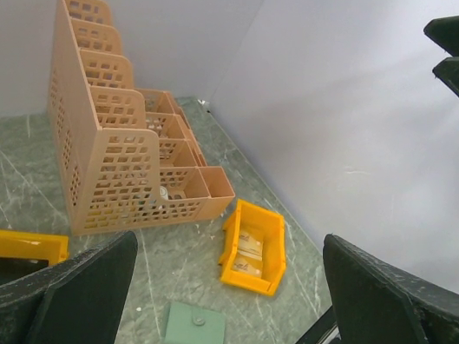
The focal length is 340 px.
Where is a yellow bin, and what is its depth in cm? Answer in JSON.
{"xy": [248, 215], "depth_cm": 76.9}
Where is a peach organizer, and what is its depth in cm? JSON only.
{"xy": [127, 145], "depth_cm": 47.1}
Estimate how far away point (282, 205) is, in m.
0.93
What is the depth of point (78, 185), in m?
0.54
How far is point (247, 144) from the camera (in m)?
1.01
